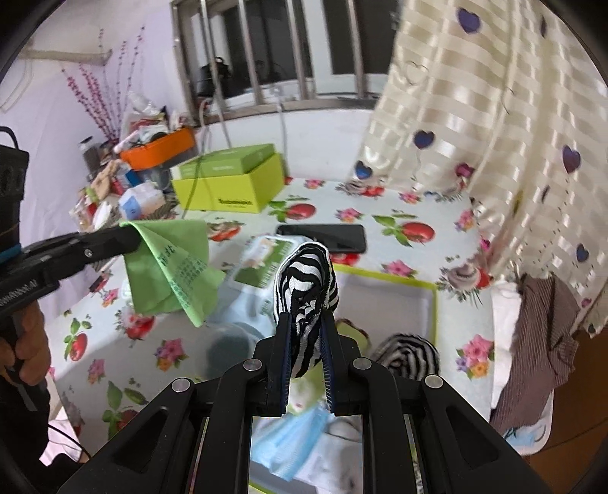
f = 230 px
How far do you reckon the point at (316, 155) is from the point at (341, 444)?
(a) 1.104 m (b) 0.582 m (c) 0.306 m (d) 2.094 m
b
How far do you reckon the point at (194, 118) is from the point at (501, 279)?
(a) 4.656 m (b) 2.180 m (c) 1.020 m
c
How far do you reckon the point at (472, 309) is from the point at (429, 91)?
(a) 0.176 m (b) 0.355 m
b
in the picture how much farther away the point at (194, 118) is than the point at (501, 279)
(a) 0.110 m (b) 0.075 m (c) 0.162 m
c
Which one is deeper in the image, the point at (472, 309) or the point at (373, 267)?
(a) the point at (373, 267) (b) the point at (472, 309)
a
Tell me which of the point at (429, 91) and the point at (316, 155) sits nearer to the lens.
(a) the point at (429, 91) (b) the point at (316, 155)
a
